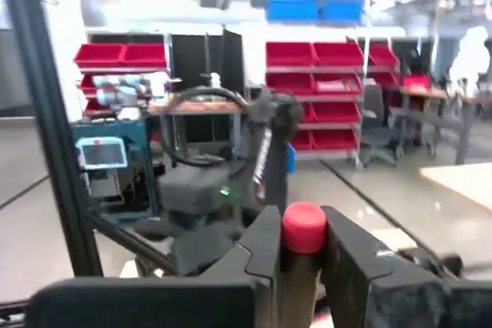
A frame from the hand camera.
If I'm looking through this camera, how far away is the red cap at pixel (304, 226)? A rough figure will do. 0.09 metres.
